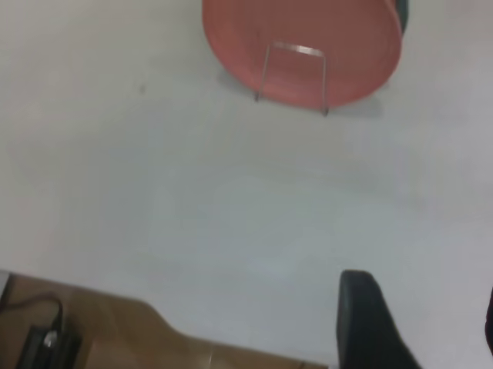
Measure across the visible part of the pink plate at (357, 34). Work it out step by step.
Real span ≈ 20.6 cm
Edge pixels: (216, 54), (400, 54)
Span in pixels = 400 - 216 = 184 px
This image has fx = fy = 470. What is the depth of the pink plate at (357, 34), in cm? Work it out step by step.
Distance = focal length × real span / span in pixels = 470 × 20.6 / 184 = 52.6 cm
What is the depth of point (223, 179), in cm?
53.1
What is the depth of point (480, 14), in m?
0.595
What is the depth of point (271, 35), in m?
0.538
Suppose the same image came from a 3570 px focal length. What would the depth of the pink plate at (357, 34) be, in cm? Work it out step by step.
Distance = focal length × real span / span in pixels = 3570 × 20.6 / 184 = 399.7 cm
